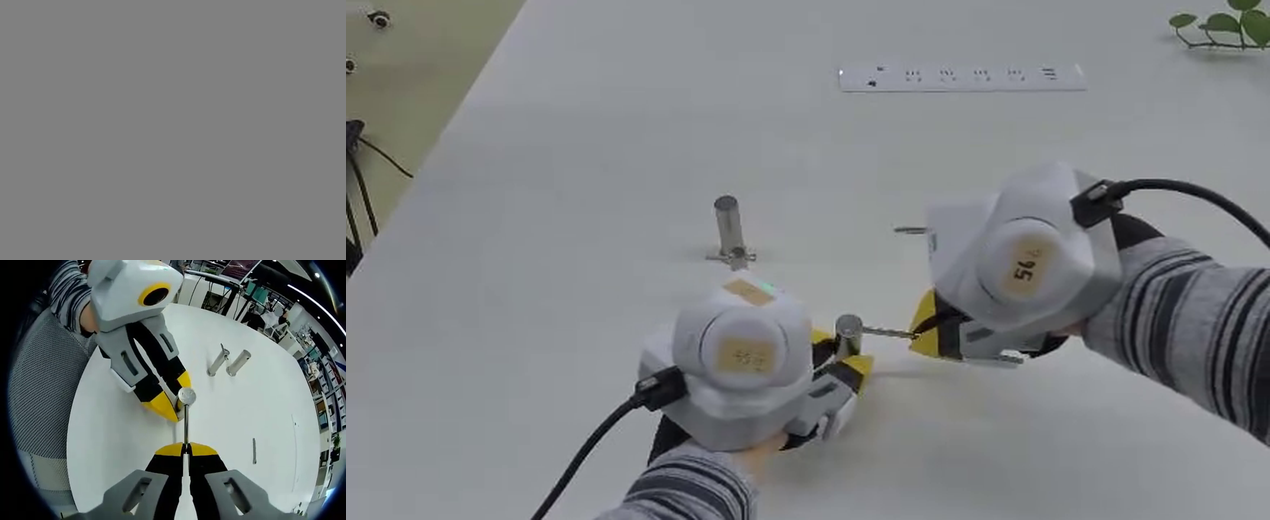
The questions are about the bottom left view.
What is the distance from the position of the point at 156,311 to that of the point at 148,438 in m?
0.159

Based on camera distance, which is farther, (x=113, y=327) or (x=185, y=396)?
(x=185, y=396)

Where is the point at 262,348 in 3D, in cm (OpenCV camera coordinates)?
(33.6, -17.9, 35.4)

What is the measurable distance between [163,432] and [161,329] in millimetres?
135

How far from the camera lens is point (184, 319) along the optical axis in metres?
0.303

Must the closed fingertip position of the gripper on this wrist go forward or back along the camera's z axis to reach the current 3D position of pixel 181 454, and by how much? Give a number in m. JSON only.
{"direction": "back", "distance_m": 0.041}

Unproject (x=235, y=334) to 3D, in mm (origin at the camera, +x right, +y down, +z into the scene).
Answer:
(193, -204, 333)

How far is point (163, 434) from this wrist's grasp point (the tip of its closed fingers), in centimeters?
3.9

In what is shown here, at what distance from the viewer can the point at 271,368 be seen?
30.5 cm

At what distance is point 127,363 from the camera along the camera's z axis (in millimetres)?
99

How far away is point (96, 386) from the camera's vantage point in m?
0.160

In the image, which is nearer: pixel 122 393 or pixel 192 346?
pixel 122 393

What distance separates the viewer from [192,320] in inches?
12.10

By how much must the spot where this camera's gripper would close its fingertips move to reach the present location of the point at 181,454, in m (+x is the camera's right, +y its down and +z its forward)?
(-0.003, -0.011, -0.042)

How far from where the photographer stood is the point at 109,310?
55 mm

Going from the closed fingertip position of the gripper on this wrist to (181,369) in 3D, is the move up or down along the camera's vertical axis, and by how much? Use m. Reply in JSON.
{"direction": "up", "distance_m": 0.090}

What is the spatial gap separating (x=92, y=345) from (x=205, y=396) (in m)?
0.279

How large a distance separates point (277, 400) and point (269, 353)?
0.243 m

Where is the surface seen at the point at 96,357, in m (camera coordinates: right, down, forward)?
(-0.175, -0.074, 0.185)

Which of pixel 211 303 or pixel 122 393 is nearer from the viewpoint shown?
pixel 122 393

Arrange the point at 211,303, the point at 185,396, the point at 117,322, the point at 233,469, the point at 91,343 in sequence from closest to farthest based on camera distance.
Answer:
the point at 117,322, the point at 185,396, the point at 233,469, the point at 91,343, the point at 211,303

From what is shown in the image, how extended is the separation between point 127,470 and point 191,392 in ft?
0.447

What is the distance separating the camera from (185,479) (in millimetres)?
128

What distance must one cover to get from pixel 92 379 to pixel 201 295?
1920 millimetres

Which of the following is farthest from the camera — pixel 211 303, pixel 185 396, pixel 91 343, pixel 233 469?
pixel 211 303

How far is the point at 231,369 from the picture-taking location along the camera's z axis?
22.3 centimetres

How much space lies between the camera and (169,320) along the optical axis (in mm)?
285
